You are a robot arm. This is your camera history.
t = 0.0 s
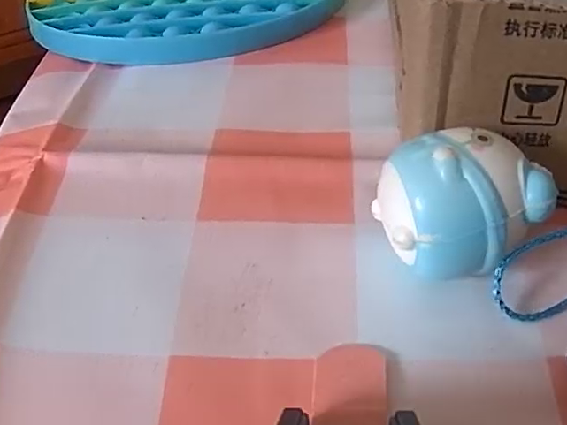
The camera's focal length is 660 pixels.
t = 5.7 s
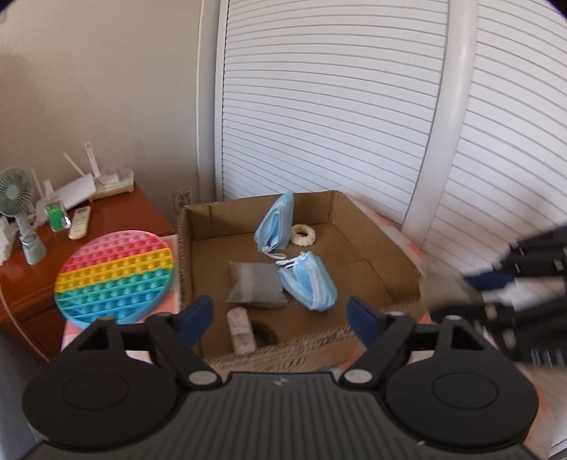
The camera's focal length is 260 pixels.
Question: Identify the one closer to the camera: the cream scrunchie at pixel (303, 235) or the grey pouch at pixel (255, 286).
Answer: the grey pouch

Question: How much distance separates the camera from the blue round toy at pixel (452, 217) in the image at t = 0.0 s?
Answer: 18.3 cm.

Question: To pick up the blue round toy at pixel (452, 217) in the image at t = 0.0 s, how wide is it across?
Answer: Close to 4.9 cm.

